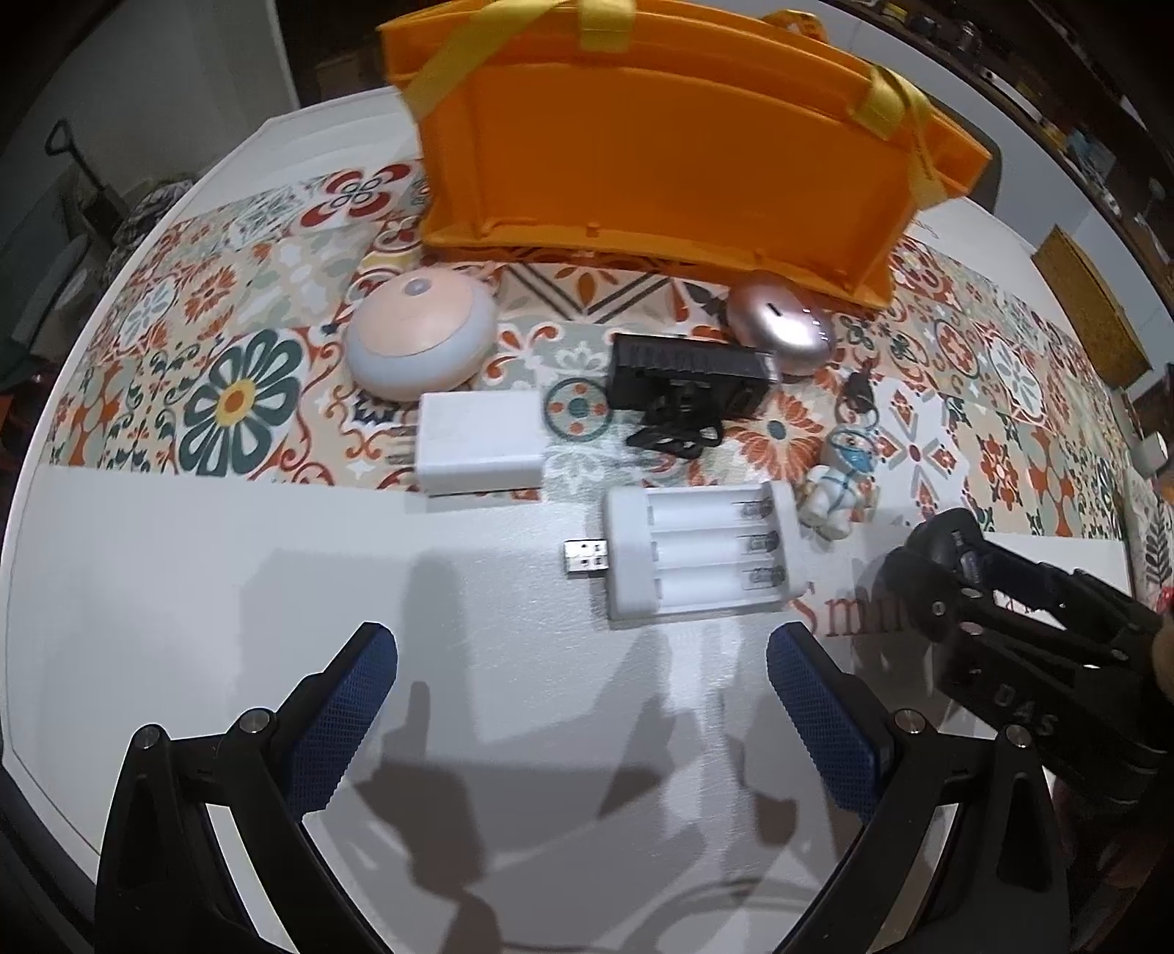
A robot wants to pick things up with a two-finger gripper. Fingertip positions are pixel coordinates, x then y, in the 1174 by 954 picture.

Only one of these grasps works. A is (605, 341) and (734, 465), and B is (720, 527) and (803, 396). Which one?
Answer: A

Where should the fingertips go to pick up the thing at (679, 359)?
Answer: [[589, 393], [779, 406]]

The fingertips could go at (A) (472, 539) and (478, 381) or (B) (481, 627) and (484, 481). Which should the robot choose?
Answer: A

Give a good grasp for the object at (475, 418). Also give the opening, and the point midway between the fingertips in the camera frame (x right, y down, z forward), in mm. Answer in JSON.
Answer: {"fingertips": [[391, 456], [586, 451]], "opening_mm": 80, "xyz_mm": [-38, -18, 176]}

